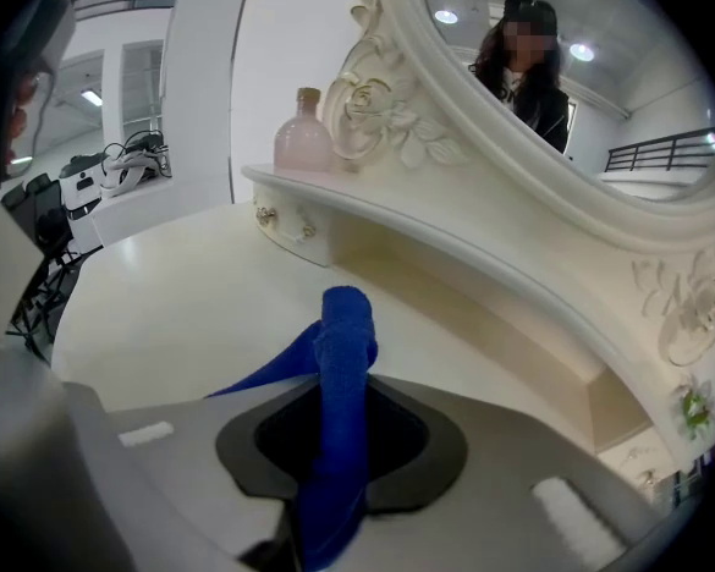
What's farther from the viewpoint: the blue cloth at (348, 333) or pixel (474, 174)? Pixel (474, 174) is the more distant one.
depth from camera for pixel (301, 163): 19.5 cm.
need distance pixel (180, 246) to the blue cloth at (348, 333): That's roughly 27.6 cm.
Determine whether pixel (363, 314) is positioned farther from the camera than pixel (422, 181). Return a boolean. False
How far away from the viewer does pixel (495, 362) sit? 15.1 cm from the camera.
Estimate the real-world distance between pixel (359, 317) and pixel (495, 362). I get 15.3 cm.
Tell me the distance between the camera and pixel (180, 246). I'd estimate 19.3 cm.
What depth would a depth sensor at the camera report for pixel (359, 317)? 10.3 cm.
